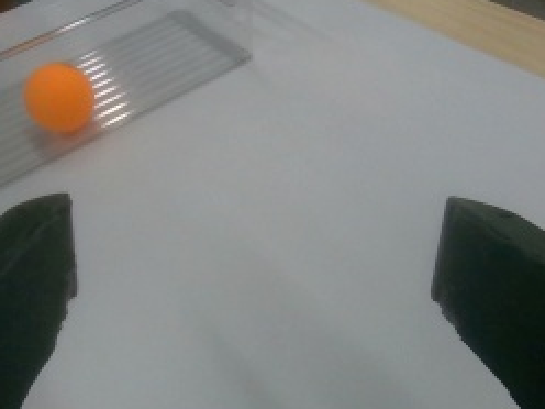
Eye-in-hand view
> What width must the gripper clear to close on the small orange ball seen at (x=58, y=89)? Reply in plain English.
That'd be about 37 mm.
